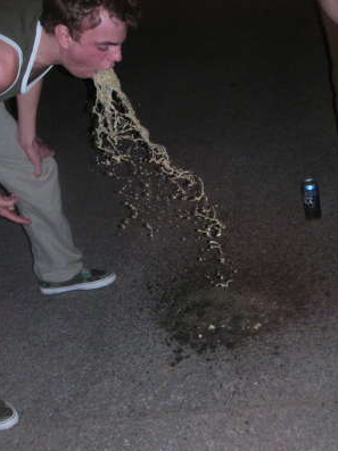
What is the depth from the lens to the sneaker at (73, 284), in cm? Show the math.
Edge pixels: (39, 287), (115, 274)
Real size across the view ≈ 29.2 cm
Apparent size = √((115 − 39)² + (287 − 274)²) = 77 px
Focal length ≈ 750 px
Distance from the camera = focal length × real size ÷ apparent size = 750 × 29.2 ÷ 77 = 284.4 cm
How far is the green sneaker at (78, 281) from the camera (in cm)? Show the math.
Edge pixels: (39, 285), (116, 276)
Real size across the view ≈ 29.2 cm
Apparent size = √((116 − 39)² + (285 − 276)²) = 78 px
Distance from the camera = focal length × real size ÷ apparent size = 750 × 29.2 ÷ 78 = 280.8 cm
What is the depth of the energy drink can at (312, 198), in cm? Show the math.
Edge pixels: (309, 178), (313, 219)
Real size across the view ≈ 17.1 cm
Apparent size = √((313 − 309)² + (219 − 178)²) = 41 px
Distance from the camera = focal length × real size ÷ apparent size = 750 × 17.1 ÷ 41 = 312.8 cm
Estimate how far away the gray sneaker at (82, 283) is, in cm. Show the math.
Edge pixels: (39, 286), (116, 276)
Real size across the view ≈ 29.3 cm
Apparent size = √((116 − 39)² + (286 − 276)²) = 78 px
Distance from the camera = focal length × real size ÷ apparent size = 750 × 29.3 ÷ 78 = 281.7 cm
